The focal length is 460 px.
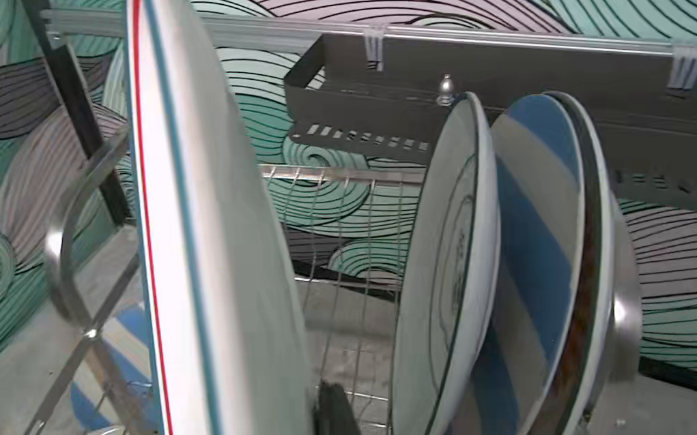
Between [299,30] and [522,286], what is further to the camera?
[299,30]

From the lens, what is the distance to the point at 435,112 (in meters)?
0.387

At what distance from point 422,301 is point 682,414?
46.7cm

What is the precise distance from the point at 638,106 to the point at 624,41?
0.058 meters

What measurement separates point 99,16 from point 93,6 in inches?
1.44

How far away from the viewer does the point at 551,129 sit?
0.241 metres

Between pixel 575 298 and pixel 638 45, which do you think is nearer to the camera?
pixel 575 298

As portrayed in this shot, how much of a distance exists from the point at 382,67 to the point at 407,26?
4.9 cm

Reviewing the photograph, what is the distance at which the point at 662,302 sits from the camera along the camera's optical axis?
2.072 feet

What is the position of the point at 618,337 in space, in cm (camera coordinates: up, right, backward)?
(-5.0, 12.3, -24.0)

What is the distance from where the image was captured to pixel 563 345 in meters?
0.191

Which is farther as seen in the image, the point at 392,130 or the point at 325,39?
the point at 325,39

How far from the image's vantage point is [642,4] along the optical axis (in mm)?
427

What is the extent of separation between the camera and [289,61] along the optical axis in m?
0.580

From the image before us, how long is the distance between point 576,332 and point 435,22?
382 mm

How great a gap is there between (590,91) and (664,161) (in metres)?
0.125

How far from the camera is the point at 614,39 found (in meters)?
0.440

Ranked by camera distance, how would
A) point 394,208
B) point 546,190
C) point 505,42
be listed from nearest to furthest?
point 546,190, point 505,42, point 394,208

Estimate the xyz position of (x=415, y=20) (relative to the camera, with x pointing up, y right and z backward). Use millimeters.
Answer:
(206, 73, -497)

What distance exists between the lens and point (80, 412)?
613mm

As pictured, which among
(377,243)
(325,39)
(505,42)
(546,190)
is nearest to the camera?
(546,190)

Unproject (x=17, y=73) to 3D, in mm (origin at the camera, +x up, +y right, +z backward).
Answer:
(211, -520, -647)

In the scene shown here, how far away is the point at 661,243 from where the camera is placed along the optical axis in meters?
0.581
